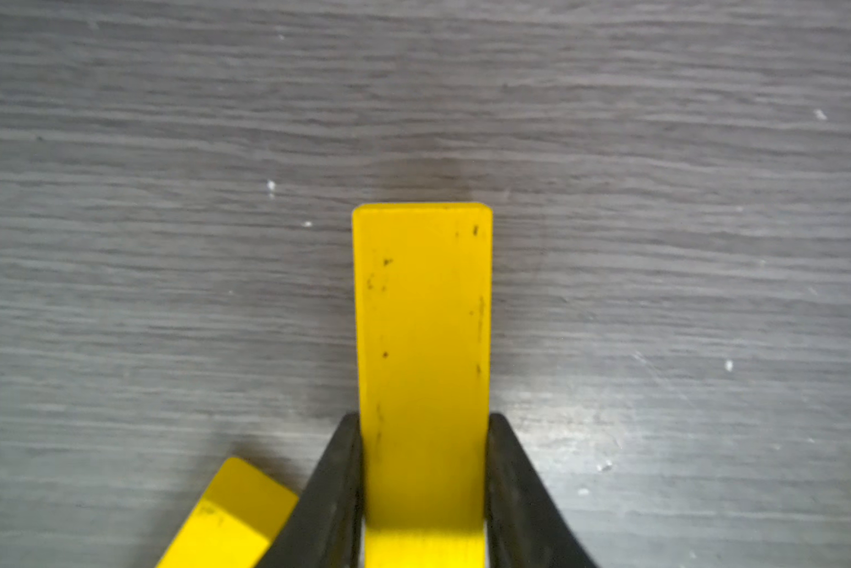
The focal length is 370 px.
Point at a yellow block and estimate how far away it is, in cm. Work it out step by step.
Pixel: (434, 470)
Edges: (359, 387), (488, 387)
Apparent size = 488 − 359 = 129 px
Actual size ≈ 2.7 cm
Distance = focal length × actual size ÷ apparent size = 370 × 2.7 ÷ 129 = 7.7 cm
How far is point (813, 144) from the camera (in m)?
0.087
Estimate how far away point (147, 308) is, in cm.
9.4
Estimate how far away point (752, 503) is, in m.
0.101
